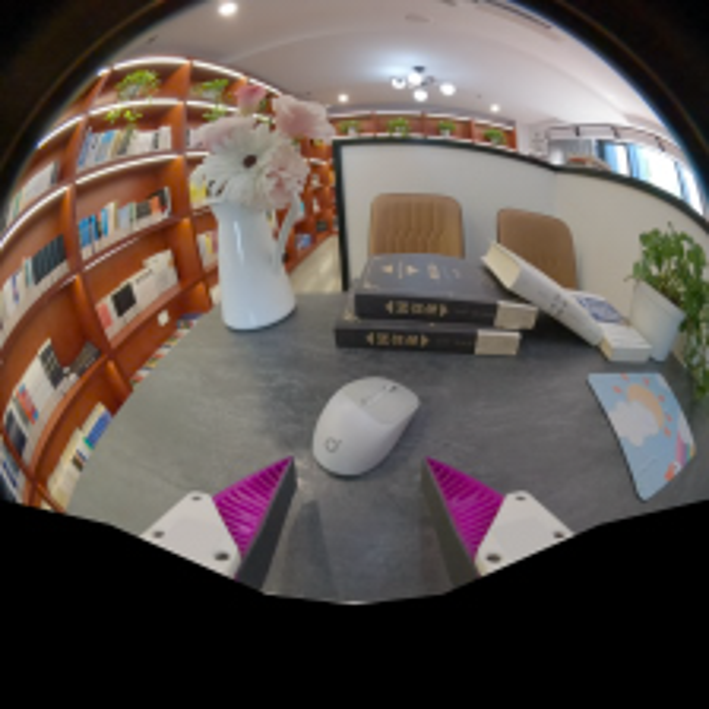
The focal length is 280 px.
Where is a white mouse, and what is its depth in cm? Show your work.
Pixel: (362, 419)
Opposite edges: (327, 403), (391, 445)
Span in pixels = sqrt((391 - 327)^2 + (445 - 403)^2) = 77 px
True span: about 6.1 cm
Distance from the camera = focal length * true span / span in pixels = 280 * 6.1 / 77 = 22.2 cm
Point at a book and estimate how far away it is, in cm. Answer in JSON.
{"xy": [394, 286], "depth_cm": 33.6}
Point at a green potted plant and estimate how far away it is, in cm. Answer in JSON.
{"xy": [397, 128], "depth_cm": 316.2}
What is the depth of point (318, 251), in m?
3.898
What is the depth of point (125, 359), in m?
1.179
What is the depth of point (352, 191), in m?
1.164
